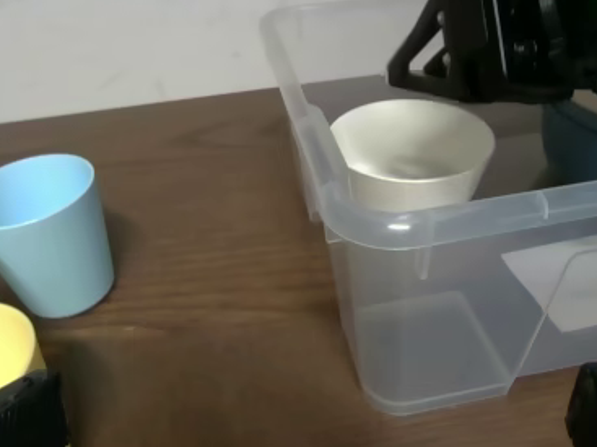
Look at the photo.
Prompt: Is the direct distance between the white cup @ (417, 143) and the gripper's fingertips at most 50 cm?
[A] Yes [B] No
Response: A

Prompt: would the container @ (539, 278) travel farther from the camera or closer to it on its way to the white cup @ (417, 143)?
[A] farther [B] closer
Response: A

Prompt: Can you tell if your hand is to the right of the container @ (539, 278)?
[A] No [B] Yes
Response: A

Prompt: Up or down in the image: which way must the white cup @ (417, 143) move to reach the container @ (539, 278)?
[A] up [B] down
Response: B

